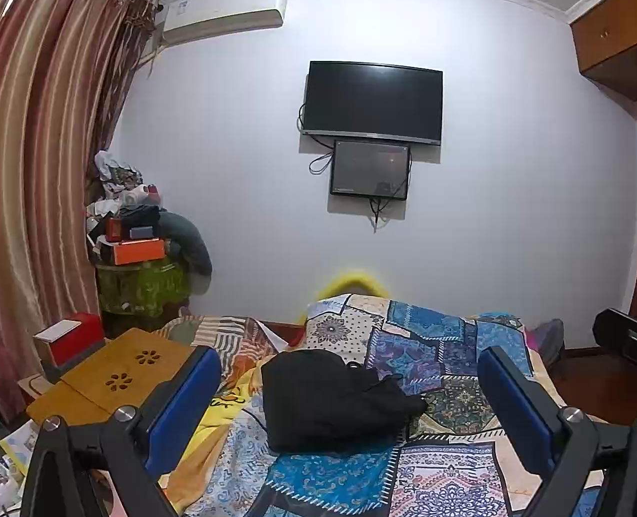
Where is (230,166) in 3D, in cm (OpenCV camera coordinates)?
(-50.9, -52.0, 164.7)

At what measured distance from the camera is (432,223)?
156.1 cm

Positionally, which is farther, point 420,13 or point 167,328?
point 420,13

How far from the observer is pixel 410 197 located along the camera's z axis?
155.2 centimetres

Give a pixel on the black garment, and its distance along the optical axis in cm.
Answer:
(333,402), 50.9 cm

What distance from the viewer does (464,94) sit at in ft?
4.597

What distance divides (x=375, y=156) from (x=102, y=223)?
150.5 cm

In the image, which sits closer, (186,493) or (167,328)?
(186,493)

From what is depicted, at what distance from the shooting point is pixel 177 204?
5.655ft

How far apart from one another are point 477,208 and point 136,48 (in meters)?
2.424

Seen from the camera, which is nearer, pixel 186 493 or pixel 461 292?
pixel 186 493

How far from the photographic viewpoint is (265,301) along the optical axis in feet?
5.800

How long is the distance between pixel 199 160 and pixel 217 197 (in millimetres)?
260

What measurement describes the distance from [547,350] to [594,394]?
1.678 ft

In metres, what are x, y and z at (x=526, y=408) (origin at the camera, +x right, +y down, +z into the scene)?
(0.058, 0.043, 0.065)

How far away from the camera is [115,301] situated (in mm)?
1380

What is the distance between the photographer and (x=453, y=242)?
1.563 meters

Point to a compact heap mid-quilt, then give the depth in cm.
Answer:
(448, 489), 31.9 cm

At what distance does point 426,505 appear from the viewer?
29.8cm
